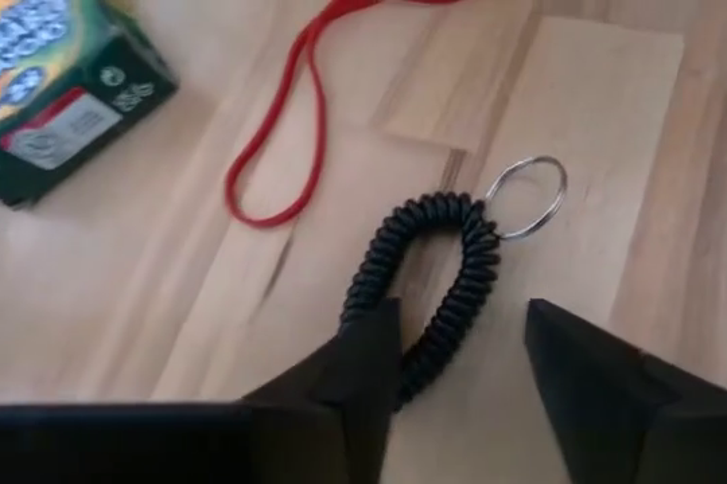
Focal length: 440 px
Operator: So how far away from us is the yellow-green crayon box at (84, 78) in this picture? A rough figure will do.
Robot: Roughly 13 cm.
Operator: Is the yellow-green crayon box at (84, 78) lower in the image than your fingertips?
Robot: No.
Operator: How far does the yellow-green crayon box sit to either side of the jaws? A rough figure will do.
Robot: Just about 11 cm to the left.
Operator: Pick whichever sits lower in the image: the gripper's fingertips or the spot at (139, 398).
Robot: The spot at (139, 398) is lower in the image.
